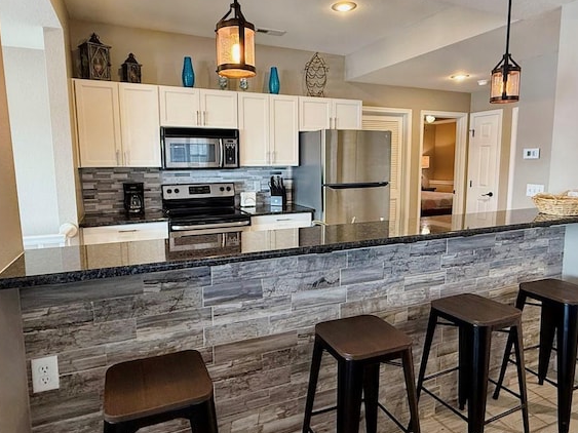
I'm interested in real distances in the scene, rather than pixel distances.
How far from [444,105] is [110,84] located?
4.09 metres

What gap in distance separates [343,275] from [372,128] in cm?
344

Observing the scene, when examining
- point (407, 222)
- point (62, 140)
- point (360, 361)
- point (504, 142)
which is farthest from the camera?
point (504, 142)

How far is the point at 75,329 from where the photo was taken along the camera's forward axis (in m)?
1.37

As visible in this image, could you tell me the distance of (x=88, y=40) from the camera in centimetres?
327

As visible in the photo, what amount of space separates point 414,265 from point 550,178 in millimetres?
1344

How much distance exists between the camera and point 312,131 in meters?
3.89

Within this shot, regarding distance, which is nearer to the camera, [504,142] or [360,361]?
[360,361]

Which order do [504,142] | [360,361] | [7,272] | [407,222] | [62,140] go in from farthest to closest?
[504,142] > [62,140] > [407,222] > [360,361] > [7,272]

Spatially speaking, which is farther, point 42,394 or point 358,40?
point 358,40

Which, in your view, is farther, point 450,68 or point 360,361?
point 450,68

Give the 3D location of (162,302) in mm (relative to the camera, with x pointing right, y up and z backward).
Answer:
(-481, -326, -1471)

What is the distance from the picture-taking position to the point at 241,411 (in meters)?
1.68

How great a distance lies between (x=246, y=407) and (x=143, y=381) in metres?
0.65

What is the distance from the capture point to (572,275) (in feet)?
7.89

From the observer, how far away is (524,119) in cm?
425

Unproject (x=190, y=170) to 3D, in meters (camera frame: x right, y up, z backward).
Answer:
(-1.01, 0.47, -3.92)

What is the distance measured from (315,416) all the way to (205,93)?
2887 millimetres

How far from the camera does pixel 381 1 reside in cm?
294

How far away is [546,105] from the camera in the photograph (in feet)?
13.1

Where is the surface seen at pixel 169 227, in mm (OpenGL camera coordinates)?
(-1041, -93, -3361)

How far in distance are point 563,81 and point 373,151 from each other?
1.72 metres

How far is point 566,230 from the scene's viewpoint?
242 cm
